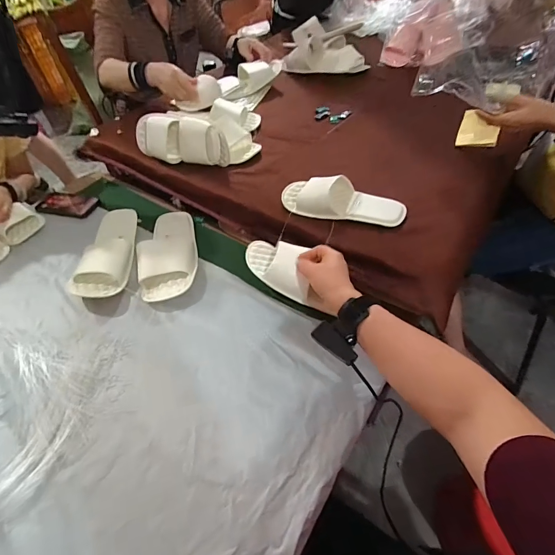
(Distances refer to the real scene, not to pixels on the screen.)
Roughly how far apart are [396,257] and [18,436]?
0.671m

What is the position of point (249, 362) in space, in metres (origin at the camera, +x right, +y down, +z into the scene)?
(-0.046, 0.143, 0.594)

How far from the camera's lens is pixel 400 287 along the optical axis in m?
0.591

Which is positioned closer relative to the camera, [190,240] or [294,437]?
[294,437]

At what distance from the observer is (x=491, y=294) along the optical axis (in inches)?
54.79

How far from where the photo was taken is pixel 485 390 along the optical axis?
368 millimetres

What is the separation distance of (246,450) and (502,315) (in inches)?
48.38

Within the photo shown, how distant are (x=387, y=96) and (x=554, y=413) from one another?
115.0cm

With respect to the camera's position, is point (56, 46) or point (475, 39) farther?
point (56, 46)

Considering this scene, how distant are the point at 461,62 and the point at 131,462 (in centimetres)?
91.6

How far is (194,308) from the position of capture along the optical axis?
675 millimetres

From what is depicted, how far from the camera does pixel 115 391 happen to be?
1.893 ft

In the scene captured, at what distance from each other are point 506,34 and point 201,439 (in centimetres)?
136.2

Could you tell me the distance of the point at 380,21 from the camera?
130.3 cm

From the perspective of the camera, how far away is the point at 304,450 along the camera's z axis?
0.502m

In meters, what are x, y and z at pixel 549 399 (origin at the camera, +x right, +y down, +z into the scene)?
(0.913, 0.409, 1.178)

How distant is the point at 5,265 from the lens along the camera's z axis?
2.580ft

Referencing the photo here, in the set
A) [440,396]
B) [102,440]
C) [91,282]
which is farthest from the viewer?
[91,282]

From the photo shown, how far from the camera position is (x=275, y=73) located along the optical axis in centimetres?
104.3

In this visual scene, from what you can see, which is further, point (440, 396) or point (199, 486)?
point (199, 486)

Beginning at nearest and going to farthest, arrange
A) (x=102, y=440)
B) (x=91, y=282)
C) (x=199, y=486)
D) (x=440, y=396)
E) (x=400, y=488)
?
(x=440, y=396) < (x=199, y=486) < (x=102, y=440) < (x=91, y=282) < (x=400, y=488)

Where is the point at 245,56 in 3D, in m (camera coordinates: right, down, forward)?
(-0.096, -0.674, 1.065)

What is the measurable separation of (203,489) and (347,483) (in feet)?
2.392
